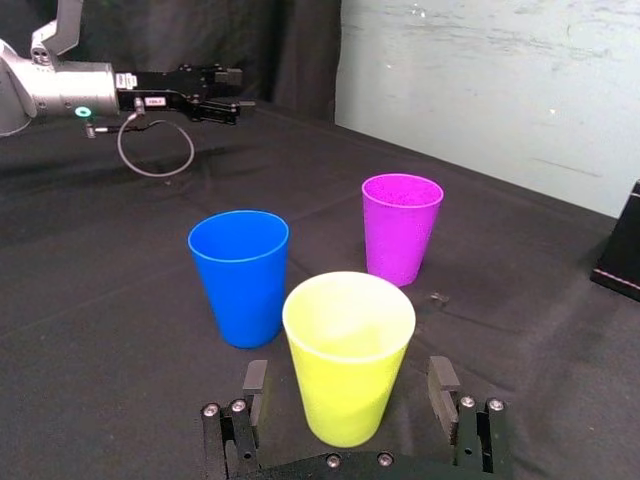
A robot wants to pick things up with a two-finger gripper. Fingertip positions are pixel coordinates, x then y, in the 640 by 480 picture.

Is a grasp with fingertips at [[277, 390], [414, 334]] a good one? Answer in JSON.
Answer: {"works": true}

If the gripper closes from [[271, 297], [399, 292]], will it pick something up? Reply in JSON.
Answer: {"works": false, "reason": "slips"}

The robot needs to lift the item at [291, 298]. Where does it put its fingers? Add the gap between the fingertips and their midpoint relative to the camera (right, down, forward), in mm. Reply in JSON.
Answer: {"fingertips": [[266, 346], [428, 359]], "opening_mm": 84, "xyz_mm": [12, 55, 205]}

